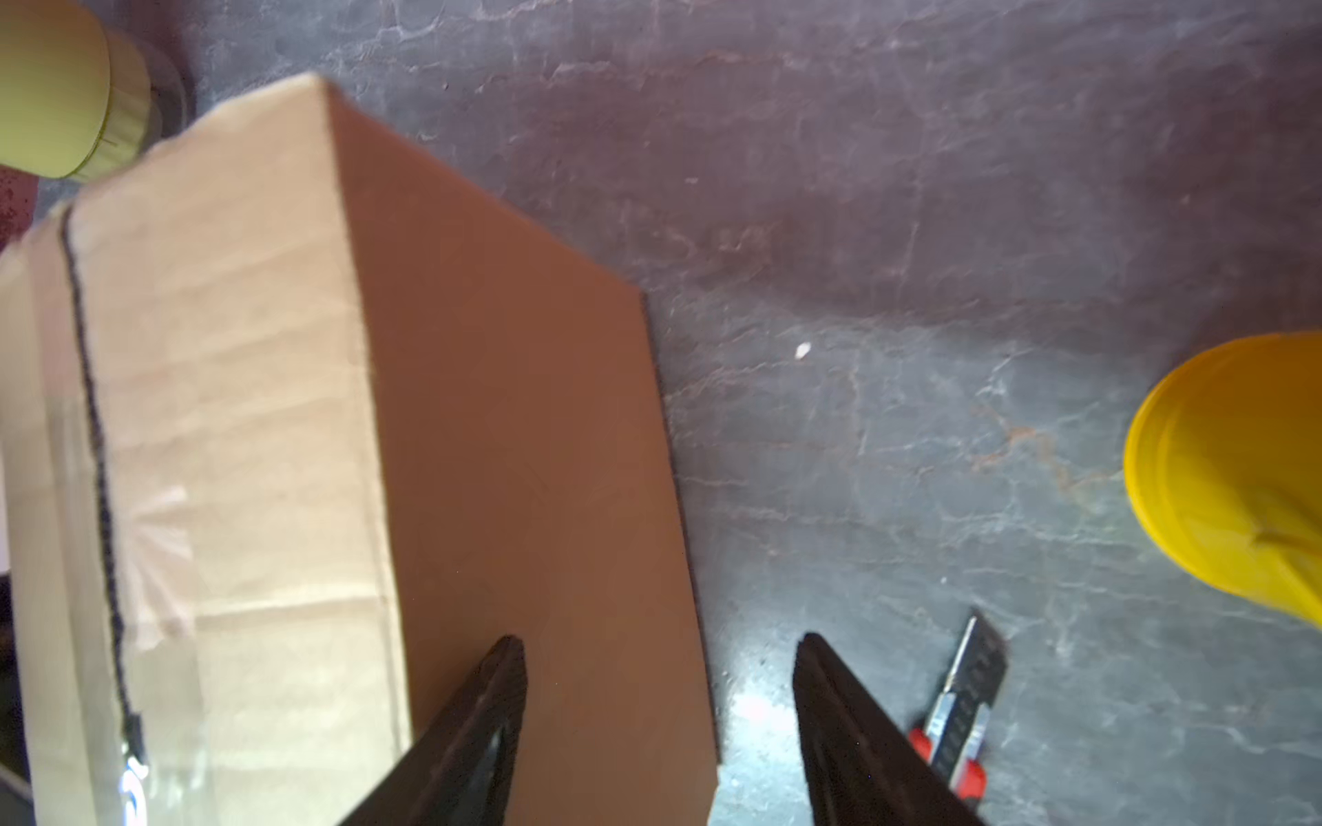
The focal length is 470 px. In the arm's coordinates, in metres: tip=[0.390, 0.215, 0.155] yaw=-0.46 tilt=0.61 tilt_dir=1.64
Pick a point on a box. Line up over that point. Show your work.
Box: pixel (332, 428)
Where the gripper would land: (743, 524)
Error right in the image ≈ -0.050 m
Error up in the image ≈ 0.045 m
Image right, in the arm's axes = (cos(yaw), sin(yaw)) = (cos(-0.46), sin(-0.46)) = (0.896, -0.444)
Image up, in the arm's axes = (-sin(yaw), cos(yaw)) = (0.444, 0.896)
Move = error right × image right + error up × image up = -0.050 × (0.896, -0.444) + 0.045 × (0.444, 0.896) = (-0.025, 0.063) m
Target = tip + move = (0.390, 0.215) + (-0.025, 0.063) = (0.365, 0.278) m
Length of the move = √((-0.025)² + 0.063²) = 0.068 m
Lined up before moving (within 0.02 m)? 0.068 ≥ 0.02, so no
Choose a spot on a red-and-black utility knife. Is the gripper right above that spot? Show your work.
Red-and-black utility knife: pixel (947, 741)
Where the gripper would land: (743, 524)
Error right in the image ≈ 0.085 m
Error up in the image ≈ -0.079 m
Image right, in the arm's axes = (cos(yaw), sin(yaw)) = (cos(-0.46), sin(-0.46)) = (0.896, -0.444)
Image up, in the arm's axes = (-sin(yaw), cos(yaw)) = (0.444, 0.896)
Move = error right × image right + error up × image up = 0.085 × (0.896, -0.444) + (-0.079) × (0.444, 0.896) = (0.041, -0.109) m
Target = tip + move = (0.390, 0.215) + (0.041, -0.109) = (0.431, 0.106) m
Length of the move = √(0.041² + (-0.109)²) = 0.116 m
Lined up (within 0.02 m)? 0.116 ≥ 0.02, so no
